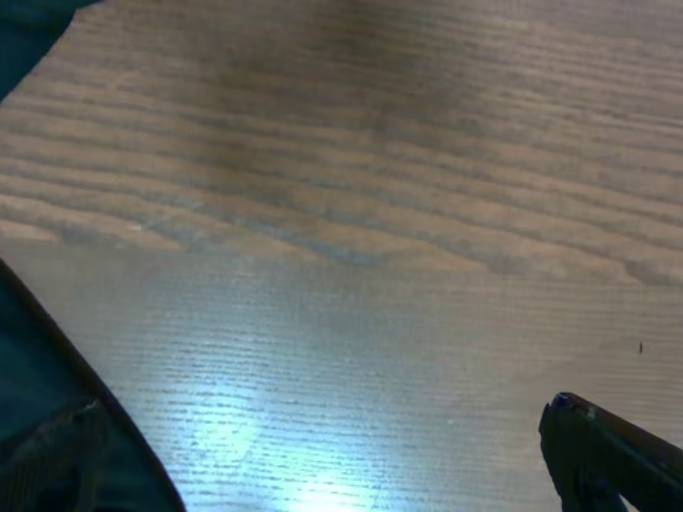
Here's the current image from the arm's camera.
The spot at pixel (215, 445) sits 23.9 centimeters from the camera.
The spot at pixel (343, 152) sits 24.0 centimeters from the camera.
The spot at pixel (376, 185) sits 24.3 centimeters from the camera.
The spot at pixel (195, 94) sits 23.0 centimeters from the camera.
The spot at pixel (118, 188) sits 22.7 centimeters from the camera.
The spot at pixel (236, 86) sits 23.2 centimeters from the camera.
